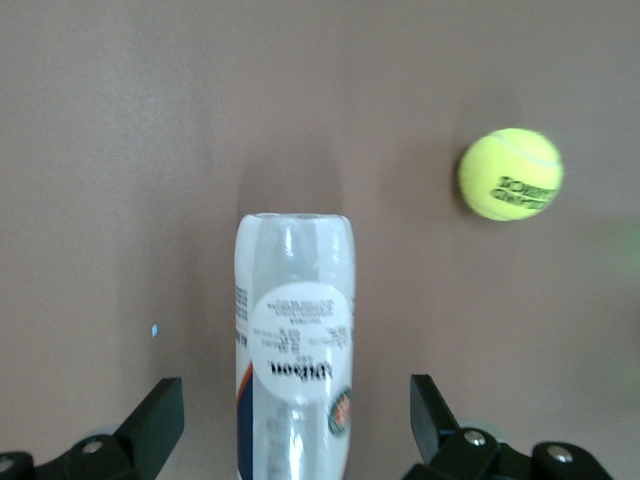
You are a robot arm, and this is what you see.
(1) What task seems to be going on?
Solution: Picking up a tennis ball container
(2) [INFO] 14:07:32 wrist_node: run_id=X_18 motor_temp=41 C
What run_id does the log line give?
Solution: X_18
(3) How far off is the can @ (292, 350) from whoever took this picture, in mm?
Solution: 215
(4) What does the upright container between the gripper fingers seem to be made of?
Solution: It seems to be made of clear plastic with a printed label.
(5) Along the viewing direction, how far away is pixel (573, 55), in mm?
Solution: 337
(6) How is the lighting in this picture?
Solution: The lighting is soft and somewhat dim, with faint shadows and a few shiny reflections.
